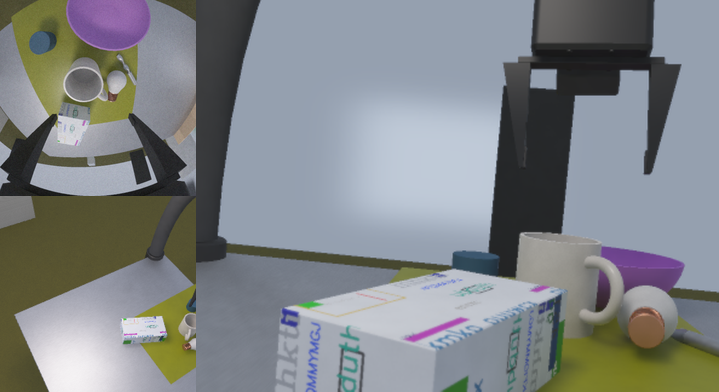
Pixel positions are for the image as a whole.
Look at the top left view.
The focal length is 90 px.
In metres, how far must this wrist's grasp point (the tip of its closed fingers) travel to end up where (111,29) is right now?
0.179

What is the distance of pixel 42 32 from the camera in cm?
11.8

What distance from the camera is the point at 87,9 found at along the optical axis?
12.8 centimetres

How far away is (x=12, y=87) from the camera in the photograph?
214 mm

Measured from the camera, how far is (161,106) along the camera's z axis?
1.071ft

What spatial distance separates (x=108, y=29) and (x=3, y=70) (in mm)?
324

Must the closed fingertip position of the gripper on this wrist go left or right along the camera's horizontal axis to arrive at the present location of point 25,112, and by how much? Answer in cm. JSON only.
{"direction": "left", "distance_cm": 27.2}

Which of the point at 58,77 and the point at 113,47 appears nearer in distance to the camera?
the point at 113,47

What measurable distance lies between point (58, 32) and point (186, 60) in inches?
16.03

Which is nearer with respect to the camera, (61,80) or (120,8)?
(120,8)

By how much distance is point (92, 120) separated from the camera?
0.325 meters

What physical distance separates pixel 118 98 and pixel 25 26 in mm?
324

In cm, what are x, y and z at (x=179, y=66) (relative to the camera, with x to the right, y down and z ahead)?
(28.6, -10.9, 22.2)

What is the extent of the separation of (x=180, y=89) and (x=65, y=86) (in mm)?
422

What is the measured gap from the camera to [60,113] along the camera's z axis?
225mm

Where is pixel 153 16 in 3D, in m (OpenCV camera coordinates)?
(0.141, -0.201, 0.138)

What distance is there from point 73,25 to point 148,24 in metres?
0.137

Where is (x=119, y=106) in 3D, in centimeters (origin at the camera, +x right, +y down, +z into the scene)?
(7.0, 2.7, 29.6)

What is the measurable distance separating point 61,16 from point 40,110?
0.964ft

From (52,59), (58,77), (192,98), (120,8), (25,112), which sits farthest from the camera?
(192,98)

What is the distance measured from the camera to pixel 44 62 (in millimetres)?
190

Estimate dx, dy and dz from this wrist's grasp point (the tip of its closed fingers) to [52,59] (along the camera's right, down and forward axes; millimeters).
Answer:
(-101, -116, 72)

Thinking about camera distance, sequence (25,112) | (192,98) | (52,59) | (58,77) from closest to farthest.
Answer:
(52,59) → (58,77) → (25,112) → (192,98)

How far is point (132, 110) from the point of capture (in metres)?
0.316

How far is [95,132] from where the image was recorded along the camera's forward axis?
1.234 feet

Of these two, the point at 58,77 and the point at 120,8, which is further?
the point at 58,77
